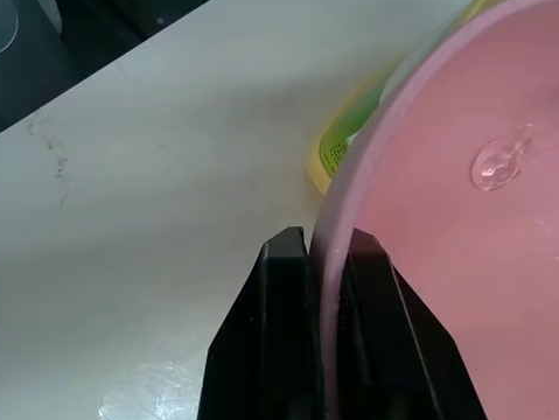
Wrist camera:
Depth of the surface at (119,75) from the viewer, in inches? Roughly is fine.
Approximately 11 in.
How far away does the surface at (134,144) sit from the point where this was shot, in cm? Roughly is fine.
Roughly 27 cm.
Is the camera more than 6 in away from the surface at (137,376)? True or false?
True.
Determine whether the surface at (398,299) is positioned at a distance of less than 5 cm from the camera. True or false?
False.
